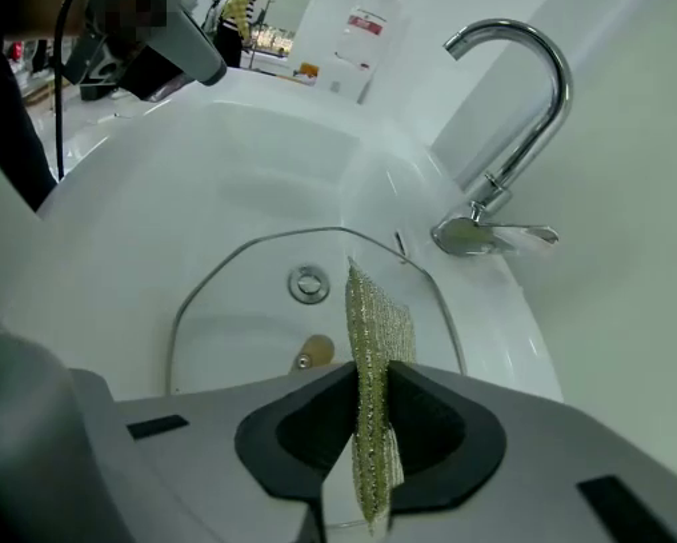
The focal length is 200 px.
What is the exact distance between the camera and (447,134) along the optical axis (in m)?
0.331

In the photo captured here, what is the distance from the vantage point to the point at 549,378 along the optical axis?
0.442ft

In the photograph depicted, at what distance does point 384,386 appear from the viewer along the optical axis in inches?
3.75

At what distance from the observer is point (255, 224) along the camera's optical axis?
338mm

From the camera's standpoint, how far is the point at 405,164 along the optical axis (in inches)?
13.99

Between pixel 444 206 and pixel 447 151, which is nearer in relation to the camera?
pixel 444 206

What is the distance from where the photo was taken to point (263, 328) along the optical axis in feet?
0.868

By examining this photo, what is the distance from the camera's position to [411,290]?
0.715 ft

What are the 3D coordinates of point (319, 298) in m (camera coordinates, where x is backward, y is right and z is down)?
(-0.314, -0.030, 0.041)

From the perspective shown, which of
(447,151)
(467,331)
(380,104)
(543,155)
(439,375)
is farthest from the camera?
(380,104)

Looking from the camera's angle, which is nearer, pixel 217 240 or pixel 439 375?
pixel 439 375

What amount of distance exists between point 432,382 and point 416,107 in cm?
62.8

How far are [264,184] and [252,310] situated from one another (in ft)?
0.824

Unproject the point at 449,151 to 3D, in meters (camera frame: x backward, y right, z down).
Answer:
(-0.361, 0.239, -0.269)

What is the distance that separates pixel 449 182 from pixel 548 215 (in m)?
0.191

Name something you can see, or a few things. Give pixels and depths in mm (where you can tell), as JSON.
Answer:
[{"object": "yellow-green mesh scrub cloth", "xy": [371, 364]}, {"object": "lid", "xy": [232, 326], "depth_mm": 251}]

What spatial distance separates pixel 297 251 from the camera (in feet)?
1.122

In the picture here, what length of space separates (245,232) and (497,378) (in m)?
0.402
